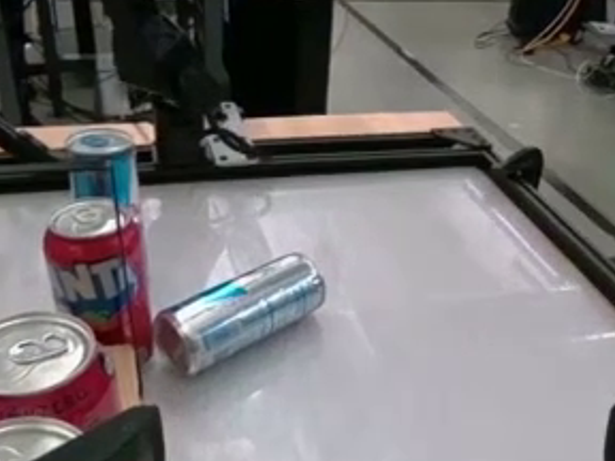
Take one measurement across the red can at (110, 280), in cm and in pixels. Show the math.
True size ≈ 6.1 cm
Opposite edges: (52, 287), (145, 276)
Apparent size = sqrt((145 - 52)^2 + (287 - 276)^2) = 94 px
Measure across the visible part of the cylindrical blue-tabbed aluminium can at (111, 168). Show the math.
True size ≈ 4.3 cm
Opposite edges: (75, 168), (135, 168)
Apparent size = 135 - 75 = 60 px
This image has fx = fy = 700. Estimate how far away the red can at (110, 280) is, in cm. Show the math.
Distance = focal length * true size / apparent size = 700 * 6.1 / 94 = 45.4 cm
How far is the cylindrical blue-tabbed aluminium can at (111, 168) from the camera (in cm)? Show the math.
Distance = focal length * true size / apparent size = 700 * 4.3 / 60 = 50.2 cm
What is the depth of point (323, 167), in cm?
81.8
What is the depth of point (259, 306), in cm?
52.6
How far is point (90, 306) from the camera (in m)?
0.47
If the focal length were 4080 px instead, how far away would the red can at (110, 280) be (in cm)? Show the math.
Distance = focal length * true size / apparent size = 4080 * 6.1 / 94 = 264.8 cm
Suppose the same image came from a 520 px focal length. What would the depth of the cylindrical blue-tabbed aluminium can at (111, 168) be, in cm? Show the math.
Distance = focal length * true size / apparent size = 520 * 4.3 / 60 = 37.3 cm
